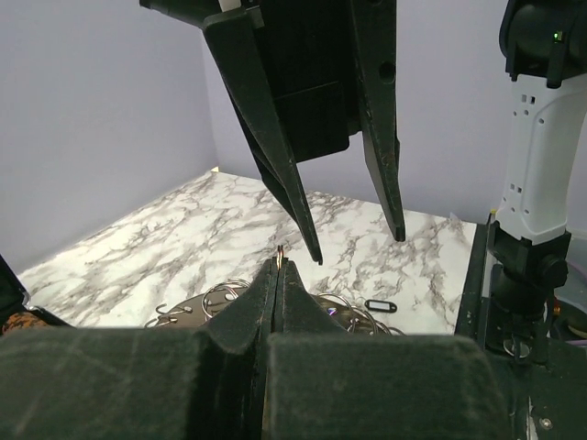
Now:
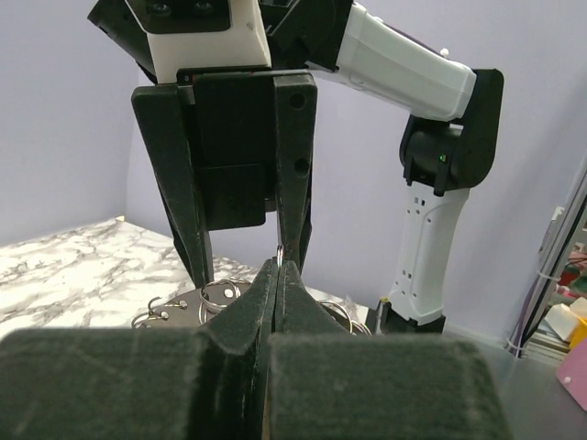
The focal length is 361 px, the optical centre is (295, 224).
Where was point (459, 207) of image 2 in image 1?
[584, 97]
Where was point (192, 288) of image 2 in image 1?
[289, 228]
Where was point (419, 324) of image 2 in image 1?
[534, 243]
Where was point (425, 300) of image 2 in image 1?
[540, 216]
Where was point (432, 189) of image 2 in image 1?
[544, 80]
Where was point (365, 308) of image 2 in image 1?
[473, 224]
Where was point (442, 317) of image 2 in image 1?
[566, 234]
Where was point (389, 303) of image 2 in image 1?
[497, 222]
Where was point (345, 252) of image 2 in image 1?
[443, 166]
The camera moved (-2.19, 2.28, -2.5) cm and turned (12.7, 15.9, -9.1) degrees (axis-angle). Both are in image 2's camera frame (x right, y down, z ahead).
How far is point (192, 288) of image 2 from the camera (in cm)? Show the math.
Same point in image 1: (289, 228)
Lens distortion: small
Without the rotation = (289, 228) rotated by (-12.7, -15.9, 9.1) degrees = (177, 302)
Parallax in x = 177 - 192 = -15 px
Pixels from centre = 177 - 295 = -118 px
Depth = (focal length * move right - pixels from centre * move ahead) / parallax = (361 * (-2.19) - (-118) * (-2.5)) / (-15) = (-790.59 - 295) / (-15) = -1085.59 / (-15) = 72.4 cm
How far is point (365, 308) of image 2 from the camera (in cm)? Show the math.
Same point in image 1: (473, 224)
Lens distortion: small
Without the rotation = (473, 224) rotated by (-12.7, -15.9, 9.1) degrees = (356, 321)
Parallax in y = 321 - 308 = 13 px
Pixels from centre = 321 - 224 = 97 px
Depth = (focal length * move down - pixels from centre * move ahead) / parallax = (361 * 2.28 - 97 * (-2.5)) / 13 = (823.08 - (-242.5)) / 13 = 1065.58 / 13 = 82.0 cm
